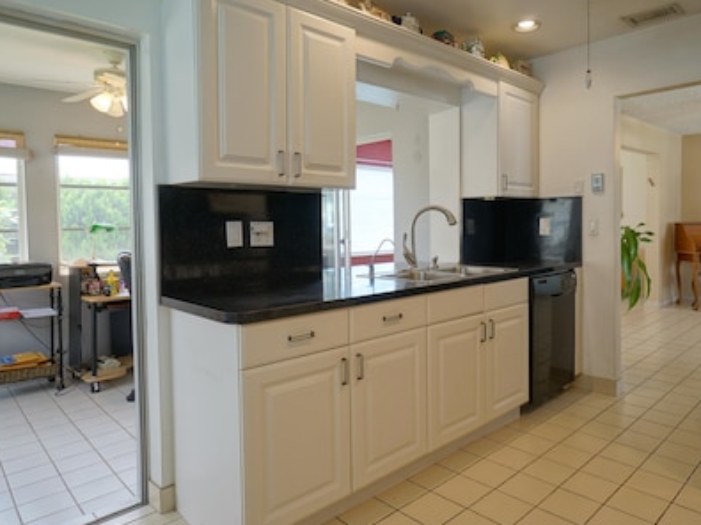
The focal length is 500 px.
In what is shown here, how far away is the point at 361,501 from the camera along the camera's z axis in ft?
7.19

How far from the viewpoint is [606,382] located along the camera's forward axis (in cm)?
328

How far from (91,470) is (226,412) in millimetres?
1334

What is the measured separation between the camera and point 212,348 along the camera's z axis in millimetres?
1899

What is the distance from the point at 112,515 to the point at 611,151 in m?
3.37

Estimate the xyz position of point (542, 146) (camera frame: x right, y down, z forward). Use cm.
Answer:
(143, -86, 352)

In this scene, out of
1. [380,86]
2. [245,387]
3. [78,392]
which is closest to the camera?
[245,387]

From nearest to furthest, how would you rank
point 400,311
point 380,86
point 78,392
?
1. point 400,311
2. point 380,86
3. point 78,392

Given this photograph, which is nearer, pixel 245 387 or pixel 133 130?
pixel 245 387

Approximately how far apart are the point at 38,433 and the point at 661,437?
3583mm

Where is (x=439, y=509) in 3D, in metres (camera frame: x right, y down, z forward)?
(0.38, 1.03, 2.08)

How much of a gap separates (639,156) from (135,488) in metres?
6.52

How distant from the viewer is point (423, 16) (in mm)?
2925

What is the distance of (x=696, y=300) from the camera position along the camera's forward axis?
19.9 feet

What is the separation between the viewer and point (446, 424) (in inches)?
95.2

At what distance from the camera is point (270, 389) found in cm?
180

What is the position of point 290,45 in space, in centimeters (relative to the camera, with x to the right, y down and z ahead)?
(-24, -91, 211)

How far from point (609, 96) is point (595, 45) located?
0.37 m

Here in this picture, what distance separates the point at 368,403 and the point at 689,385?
270 centimetres

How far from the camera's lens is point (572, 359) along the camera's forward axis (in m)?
3.28

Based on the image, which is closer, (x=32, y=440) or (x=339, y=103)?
(x=339, y=103)

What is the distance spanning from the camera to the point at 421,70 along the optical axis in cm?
276

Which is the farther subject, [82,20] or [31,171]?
[31,171]
